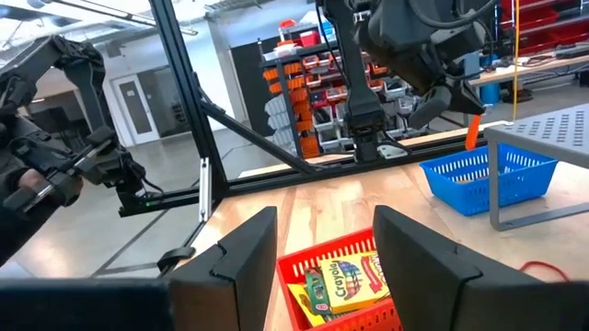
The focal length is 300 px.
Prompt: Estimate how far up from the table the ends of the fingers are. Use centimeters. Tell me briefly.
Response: The tips are 20.9 centimetres up.

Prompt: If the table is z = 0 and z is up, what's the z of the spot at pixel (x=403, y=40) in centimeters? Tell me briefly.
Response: It's 25.7 centimetres up.

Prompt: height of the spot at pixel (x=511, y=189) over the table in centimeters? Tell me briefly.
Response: Its height is 3.1 centimetres.

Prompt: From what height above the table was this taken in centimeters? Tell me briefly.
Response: It's 26.5 centimetres up.

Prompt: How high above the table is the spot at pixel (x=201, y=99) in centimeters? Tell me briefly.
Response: Its height is 23.0 centimetres.

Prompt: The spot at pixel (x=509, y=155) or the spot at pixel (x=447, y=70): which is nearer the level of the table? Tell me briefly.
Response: It's the spot at pixel (x=509, y=155).

